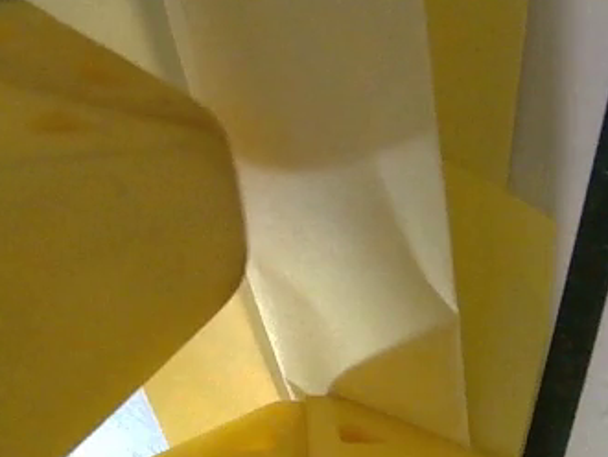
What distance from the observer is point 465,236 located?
7.5cm

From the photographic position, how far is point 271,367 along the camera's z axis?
0.099 metres

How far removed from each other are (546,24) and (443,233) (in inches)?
0.93

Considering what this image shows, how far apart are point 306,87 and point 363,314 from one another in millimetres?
27

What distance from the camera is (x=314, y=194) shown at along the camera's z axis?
0.284 feet

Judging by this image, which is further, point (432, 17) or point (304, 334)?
point (304, 334)

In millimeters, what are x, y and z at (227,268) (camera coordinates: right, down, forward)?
(-7, 3, 65)

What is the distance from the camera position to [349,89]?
0.260 feet

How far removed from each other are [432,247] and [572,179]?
17 mm

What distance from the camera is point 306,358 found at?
9.4 centimetres

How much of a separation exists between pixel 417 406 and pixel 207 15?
0.053 meters

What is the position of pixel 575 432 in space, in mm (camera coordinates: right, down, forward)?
(27, 20, 73)

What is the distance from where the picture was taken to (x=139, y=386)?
6.1 cm

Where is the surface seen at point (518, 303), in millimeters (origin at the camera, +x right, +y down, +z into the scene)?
(21, 7, 73)

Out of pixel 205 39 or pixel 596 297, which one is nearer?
pixel 596 297

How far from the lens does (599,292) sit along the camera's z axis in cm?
6.7

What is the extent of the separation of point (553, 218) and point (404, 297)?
0.066ft

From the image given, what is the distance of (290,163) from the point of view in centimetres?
8.8

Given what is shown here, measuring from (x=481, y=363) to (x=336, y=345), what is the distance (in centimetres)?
1.9

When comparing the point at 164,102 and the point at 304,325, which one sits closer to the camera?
the point at 164,102

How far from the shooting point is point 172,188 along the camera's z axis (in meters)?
0.058
